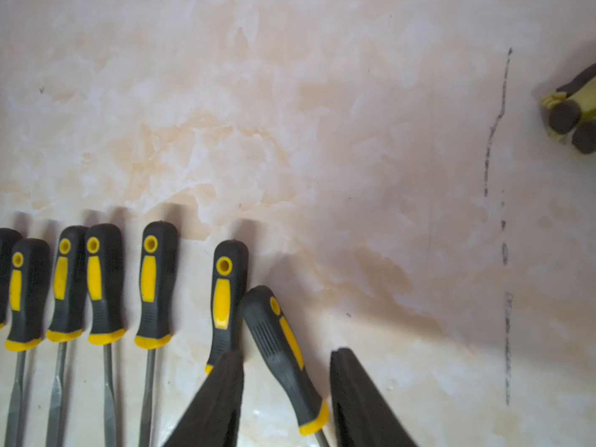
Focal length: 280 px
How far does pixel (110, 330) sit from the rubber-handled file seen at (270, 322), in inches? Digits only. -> 3.7
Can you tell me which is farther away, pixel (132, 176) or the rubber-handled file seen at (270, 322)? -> pixel (132, 176)
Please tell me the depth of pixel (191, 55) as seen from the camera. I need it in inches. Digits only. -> 6.6
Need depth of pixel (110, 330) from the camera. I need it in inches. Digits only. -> 5.9
